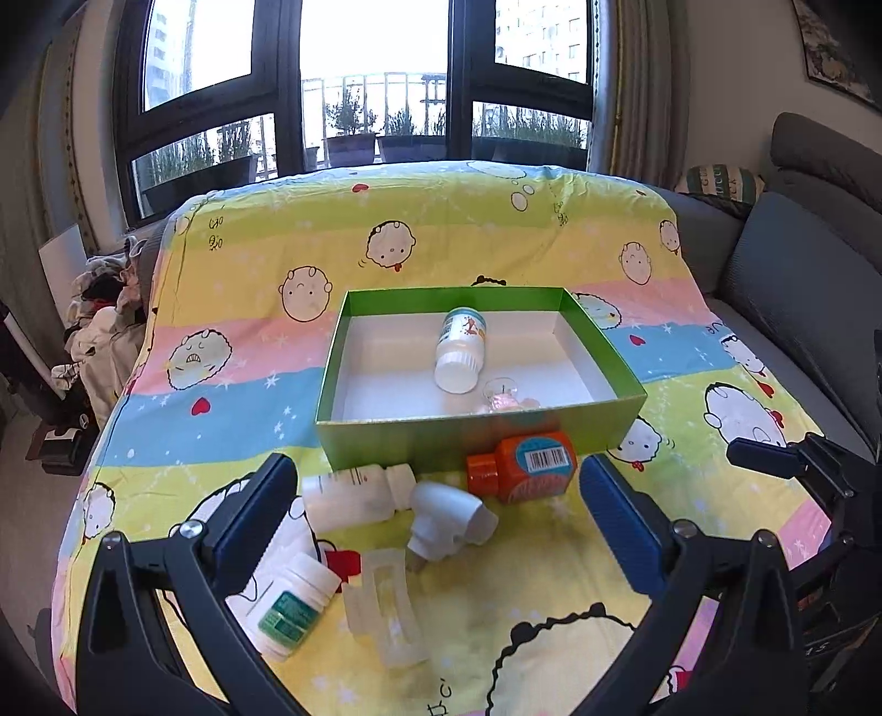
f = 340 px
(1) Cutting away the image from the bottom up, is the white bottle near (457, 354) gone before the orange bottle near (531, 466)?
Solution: No
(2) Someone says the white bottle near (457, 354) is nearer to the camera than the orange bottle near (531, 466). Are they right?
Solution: No
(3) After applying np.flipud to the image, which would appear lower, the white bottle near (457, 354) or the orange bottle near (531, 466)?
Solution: The white bottle
